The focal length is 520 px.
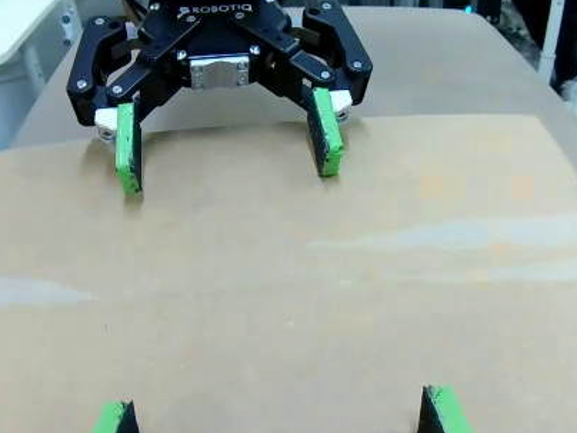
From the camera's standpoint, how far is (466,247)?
0.19 metres

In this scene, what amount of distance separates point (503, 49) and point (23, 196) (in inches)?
23.51

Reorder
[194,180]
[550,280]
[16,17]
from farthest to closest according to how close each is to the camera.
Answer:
[16,17] > [194,180] > [550,280]

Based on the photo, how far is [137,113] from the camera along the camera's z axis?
0.24m

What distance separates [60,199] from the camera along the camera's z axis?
0.715 feet

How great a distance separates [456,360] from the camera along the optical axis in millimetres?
155

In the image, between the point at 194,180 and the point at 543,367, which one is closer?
the point at 543,367

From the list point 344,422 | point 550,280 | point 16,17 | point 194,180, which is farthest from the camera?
point 16,17

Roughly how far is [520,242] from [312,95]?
120mm

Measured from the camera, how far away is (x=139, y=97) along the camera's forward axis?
0.24 metres

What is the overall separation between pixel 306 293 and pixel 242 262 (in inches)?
1.08

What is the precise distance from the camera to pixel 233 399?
146mm

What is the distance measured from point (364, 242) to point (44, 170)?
0.518ft

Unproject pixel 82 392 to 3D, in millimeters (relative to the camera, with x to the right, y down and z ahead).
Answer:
(-64, 54, 146)

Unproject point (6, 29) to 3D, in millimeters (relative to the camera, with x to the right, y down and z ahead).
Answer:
(-476, -333, 761)

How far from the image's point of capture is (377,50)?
0.59 meters

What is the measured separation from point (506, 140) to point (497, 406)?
151 mm

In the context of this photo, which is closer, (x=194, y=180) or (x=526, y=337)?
(x=526, y=337)

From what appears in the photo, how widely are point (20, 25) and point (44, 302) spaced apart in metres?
0.78

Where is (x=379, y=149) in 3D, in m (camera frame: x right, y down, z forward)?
(0.044, -0.032, 0.246)

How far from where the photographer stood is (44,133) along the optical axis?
48.5cm

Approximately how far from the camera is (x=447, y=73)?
550 millimetres

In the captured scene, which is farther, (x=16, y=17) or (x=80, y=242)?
(x=16, y=17)
